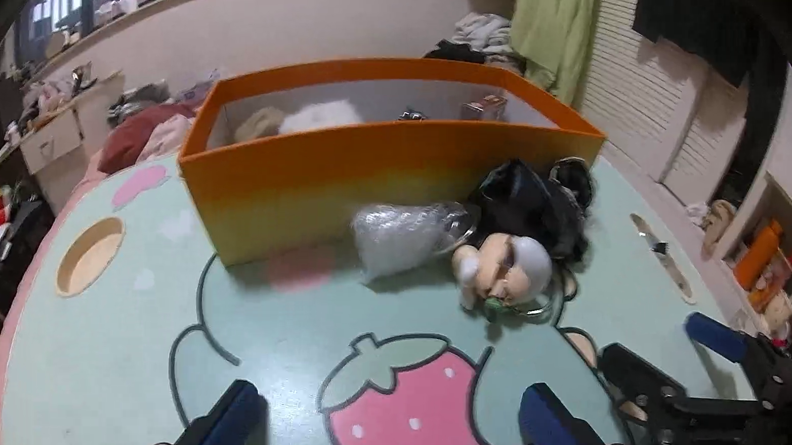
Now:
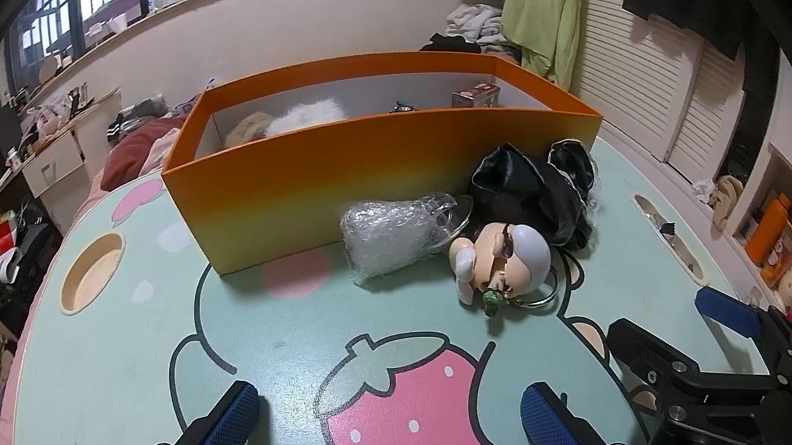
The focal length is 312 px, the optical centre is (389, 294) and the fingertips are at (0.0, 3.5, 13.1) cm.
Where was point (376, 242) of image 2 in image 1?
[385, 244]
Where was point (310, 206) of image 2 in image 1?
[320, 204]
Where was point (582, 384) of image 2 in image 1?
[575, 391]
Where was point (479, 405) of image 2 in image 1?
[477, 406]
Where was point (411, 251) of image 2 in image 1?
[418, 255]
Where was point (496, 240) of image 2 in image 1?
[500, 250]
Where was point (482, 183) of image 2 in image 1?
[490, 195]
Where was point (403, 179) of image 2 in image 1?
[412, 185]
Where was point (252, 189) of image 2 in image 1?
[265, 179]
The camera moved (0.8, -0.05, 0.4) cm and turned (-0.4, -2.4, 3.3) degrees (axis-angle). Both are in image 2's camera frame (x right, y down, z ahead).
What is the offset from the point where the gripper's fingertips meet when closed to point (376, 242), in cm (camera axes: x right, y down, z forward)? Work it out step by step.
Same point in image 1: (385, 244)
Lens distortion: small
Corrected for the turn = (385, 244) rotated by (0.4, 2.4, -3.3) degrees = (395, 242)
Parallax in x = 395 − 376 = 19 px
Pixels from centre = 395 − 389 = 6 px
Depth = (focal length × move right − pixels from centre × move ahead) ÷ parallax = (312 × 0.8 − 6 × 0.4) ÷ 19 = (249.6 − 2.4) ÷ 19 = 247.2 ÷ 19 = 13.0 cm
Right of the camera = (x − centre x) × depth ÷ focal length = (376 − 389) × 13.0 ÷ 312 = -0.5 cm
Down from the camera = (y − centre y) × depth ÷ focal length = (242 − 294) × 13.0 ÷ 312 = -2.2 cm
From the fingertips = (right, down, depth) − fingertips = (-0.5, -2.2, 13.0) − (0.0, 3.5, 13.1) = (-0.5, -5.7, -0.1) cm
Between the fingers? no
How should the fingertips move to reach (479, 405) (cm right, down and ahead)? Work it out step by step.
Same point in image 1: (477, 406)
Lens distortion: too large to triangulate
Depth ≈ 11.2 cm
Right of the camera ≈ 3.5 cm
Down from the camera ≈ 4.3 cm
From the fingertips = (right, down, depth) − fingertips = (3.5, 4.3, 11.2) − (0.0, 3.5, 13.1) = (3.5, 0.8, -1.9) cm
Between the fingers? maybe
